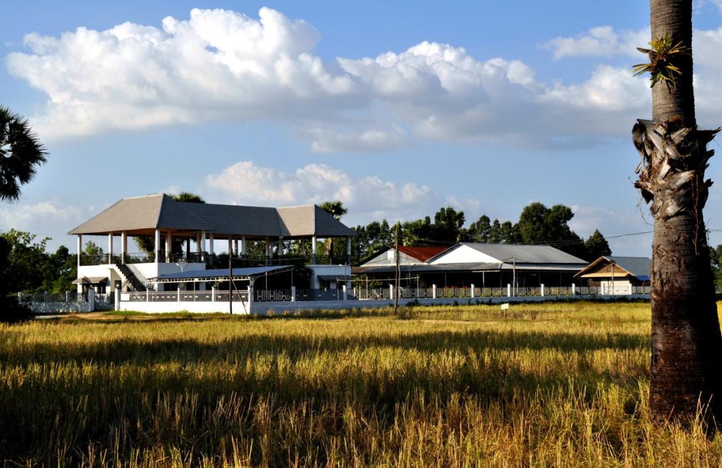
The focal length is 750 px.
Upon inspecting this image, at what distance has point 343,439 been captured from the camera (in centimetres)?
738

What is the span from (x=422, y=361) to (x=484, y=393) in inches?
106

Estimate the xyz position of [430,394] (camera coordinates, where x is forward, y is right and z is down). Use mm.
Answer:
(8945, 833, 1919)

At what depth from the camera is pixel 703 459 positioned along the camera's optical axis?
6551 mm

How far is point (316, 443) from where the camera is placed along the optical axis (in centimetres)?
729

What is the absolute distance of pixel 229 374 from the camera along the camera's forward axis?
10.4 meters

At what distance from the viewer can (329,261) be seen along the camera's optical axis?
188ft

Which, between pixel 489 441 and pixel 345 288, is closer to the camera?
pixel 489 441

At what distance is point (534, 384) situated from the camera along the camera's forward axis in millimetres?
10000

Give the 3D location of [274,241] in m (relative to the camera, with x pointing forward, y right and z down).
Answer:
(63.19, -7.28, 0.61)

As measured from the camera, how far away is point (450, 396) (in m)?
8.97

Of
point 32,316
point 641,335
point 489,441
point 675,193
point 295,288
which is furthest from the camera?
point 295,288

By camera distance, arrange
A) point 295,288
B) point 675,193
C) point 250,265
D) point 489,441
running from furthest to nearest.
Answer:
point 250,265 → point 295,288 → point 675,193 → point 489,441

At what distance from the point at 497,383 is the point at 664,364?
252 centimetres

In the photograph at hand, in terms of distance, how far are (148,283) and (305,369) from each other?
41.7m

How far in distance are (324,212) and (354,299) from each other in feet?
36.8

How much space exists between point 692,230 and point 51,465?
676cm

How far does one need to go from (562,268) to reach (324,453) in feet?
209

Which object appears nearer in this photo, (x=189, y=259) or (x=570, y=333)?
(x=570, y=333)

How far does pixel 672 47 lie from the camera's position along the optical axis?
835 centimetres

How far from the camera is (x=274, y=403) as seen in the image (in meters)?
8.57

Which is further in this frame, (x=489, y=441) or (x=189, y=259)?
(x=189, y=259)

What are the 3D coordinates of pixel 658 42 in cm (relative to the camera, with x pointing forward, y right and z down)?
(837, 331, -214)
